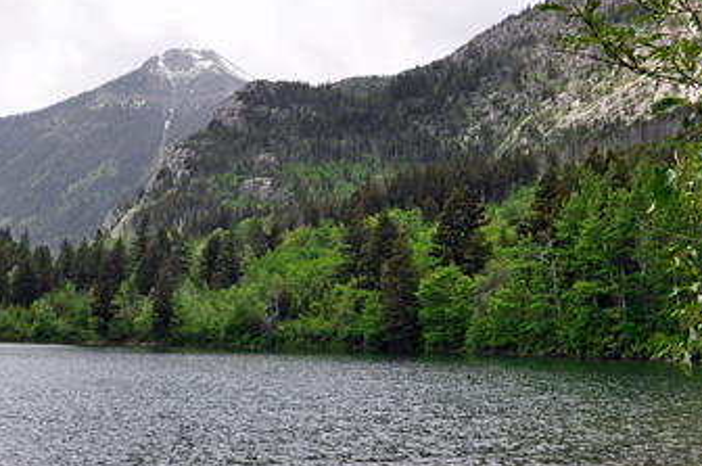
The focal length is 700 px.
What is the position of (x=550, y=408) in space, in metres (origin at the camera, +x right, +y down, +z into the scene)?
(11.92, 10.66, 45.62)

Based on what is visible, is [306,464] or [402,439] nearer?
[306,464]

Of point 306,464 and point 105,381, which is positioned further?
point 105,381

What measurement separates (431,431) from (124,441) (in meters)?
15.6

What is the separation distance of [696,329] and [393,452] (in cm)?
2832

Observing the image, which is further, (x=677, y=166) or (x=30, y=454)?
(x=30, y=454)

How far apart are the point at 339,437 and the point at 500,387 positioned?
82.6ft

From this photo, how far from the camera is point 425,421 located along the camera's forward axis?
4109cm

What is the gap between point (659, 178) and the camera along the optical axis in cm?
375

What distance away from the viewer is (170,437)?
115 feet

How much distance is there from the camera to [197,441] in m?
34.1

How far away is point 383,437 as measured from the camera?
35.6 meters

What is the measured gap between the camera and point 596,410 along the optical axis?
146 feet

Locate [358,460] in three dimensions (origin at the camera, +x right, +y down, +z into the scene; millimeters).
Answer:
(146, 9586, 30462)

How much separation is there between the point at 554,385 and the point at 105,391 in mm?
35303

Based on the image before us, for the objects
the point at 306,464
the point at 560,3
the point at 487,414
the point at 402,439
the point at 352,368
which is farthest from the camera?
the point at 352,368

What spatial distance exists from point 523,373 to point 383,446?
3902 centimetres

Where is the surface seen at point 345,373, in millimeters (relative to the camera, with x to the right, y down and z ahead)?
(-874, 14128, 72421)

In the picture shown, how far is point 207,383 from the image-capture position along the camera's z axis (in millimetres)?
61002

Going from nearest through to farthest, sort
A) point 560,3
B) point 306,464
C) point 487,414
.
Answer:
point 560,3, point 306,464, point 487,414

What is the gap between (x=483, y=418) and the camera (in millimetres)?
41867

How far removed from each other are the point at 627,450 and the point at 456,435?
7.68 m

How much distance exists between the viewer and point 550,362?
83.0 m
